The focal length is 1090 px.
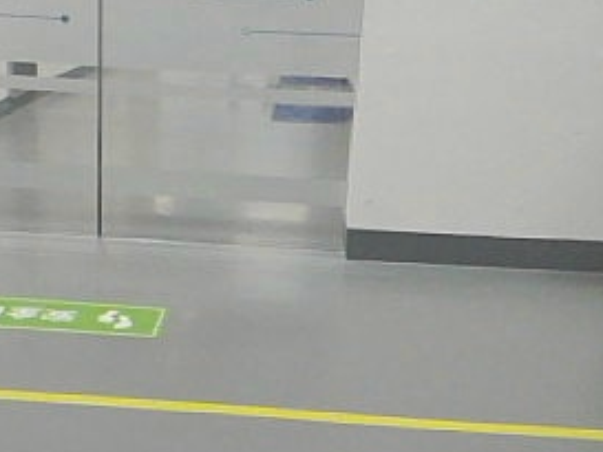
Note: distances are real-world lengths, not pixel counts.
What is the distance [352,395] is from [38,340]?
2.864 feet

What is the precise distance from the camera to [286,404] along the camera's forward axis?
2.56 meters

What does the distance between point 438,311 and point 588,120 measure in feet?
3.17

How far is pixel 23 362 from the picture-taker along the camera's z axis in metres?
2.72

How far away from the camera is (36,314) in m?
3.12

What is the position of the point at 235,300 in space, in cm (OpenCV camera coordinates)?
(-20.3, 23.3, 334.7)

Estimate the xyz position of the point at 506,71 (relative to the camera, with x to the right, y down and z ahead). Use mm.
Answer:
(689, -517, 3821)

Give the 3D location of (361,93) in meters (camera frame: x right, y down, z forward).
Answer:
(0.203, -0.453, 3.846)

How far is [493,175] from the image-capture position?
12.789 feet

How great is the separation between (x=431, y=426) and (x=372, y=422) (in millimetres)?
136

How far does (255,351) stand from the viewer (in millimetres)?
2921

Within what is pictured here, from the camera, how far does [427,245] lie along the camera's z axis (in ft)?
12.95

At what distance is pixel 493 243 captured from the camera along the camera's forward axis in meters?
3.94

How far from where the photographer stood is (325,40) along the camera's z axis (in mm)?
3862

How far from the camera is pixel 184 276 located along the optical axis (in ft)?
11.75

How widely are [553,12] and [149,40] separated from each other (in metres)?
1.37
